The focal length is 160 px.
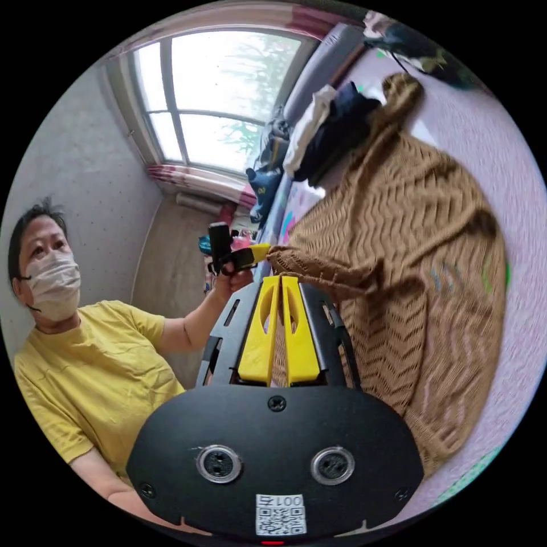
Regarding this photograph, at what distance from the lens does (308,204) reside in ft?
1.931

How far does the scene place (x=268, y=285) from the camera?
108mm

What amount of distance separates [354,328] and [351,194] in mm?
289

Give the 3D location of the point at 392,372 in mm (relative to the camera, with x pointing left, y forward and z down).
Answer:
(-146, 145, 114)

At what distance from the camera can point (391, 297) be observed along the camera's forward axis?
0.589ft

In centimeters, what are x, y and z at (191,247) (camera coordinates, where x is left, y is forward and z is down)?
(149.7, 260.8, -58.8)

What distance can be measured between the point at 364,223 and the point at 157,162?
9.721 ft

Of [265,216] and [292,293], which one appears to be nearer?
[292,293]

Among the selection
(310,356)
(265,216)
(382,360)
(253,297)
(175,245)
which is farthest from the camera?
(175,245)

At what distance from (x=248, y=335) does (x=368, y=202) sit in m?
0.318

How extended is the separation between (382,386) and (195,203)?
3151mm

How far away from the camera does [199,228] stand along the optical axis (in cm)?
263.2

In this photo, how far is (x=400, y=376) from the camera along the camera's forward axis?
13.3 centimetres

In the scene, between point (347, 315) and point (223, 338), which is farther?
point (347, 315)

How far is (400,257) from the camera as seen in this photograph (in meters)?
0.176

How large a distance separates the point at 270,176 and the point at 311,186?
685mm

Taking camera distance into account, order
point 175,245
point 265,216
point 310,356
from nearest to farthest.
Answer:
point 310,356 → point 265,216 → point 175,245

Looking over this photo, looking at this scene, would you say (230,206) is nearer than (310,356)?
No

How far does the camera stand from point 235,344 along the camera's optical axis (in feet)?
0.231

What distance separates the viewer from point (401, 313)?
6.35 inches

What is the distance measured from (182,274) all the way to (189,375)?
1.896 metres

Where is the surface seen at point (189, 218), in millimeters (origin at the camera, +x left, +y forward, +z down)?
(1566, 2576, -1124)

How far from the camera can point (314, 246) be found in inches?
17.41
